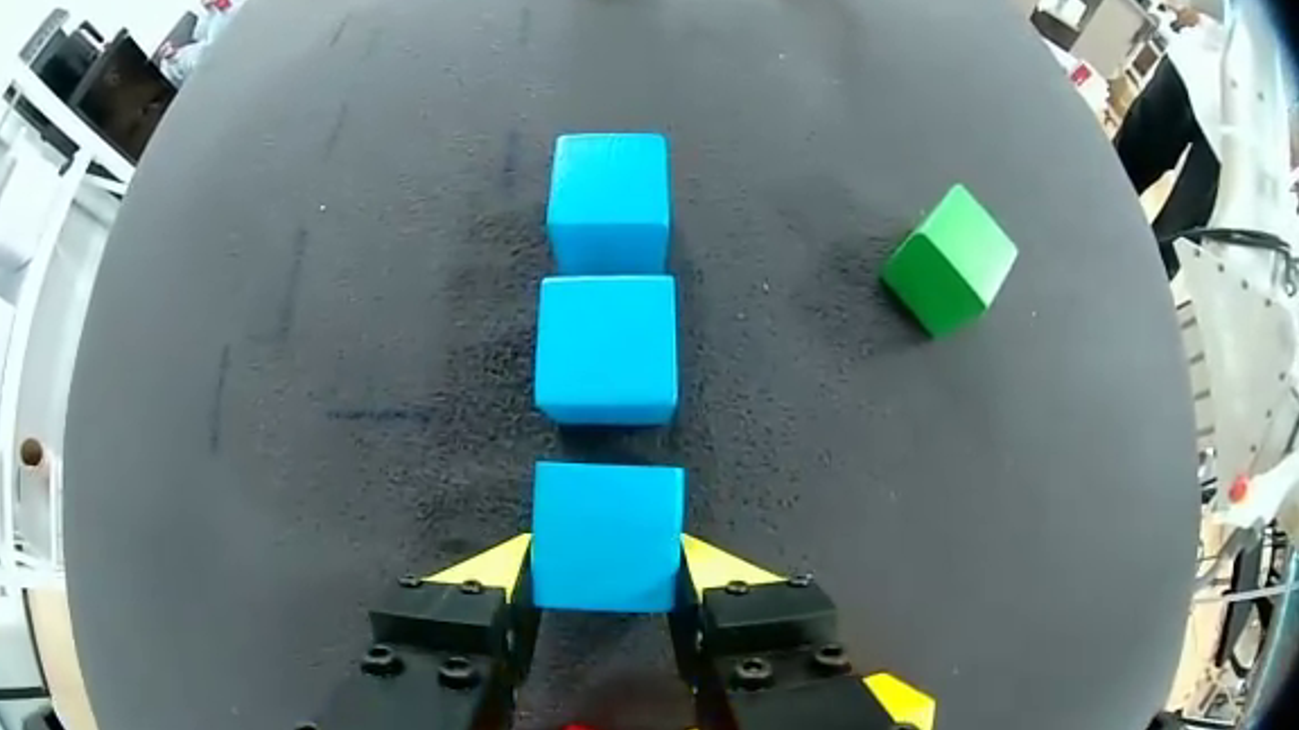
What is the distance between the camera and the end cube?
Roughly 3.5 inches from the viewpoint.

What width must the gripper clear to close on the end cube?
Around 1.2 inches across.

